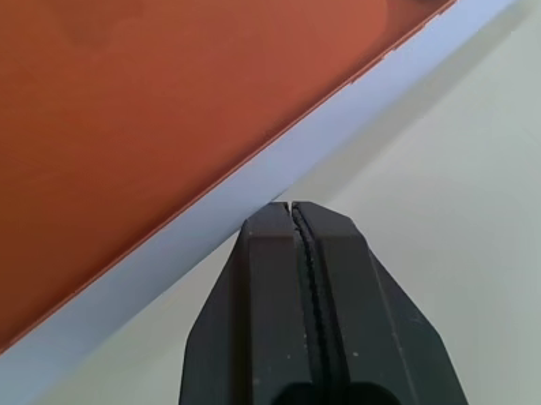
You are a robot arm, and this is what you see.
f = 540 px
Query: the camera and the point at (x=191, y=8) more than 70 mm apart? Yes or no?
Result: Yes
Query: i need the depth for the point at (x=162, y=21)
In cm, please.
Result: 9.3 cm, roughly.
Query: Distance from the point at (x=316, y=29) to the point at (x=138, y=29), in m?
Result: It comes to 0.035 m.
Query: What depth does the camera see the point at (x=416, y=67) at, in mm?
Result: It's roughly 113 mm from the lens.
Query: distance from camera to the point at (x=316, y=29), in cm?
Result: Looks like 10.5 cm.
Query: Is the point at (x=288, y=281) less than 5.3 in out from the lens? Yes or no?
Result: Yes
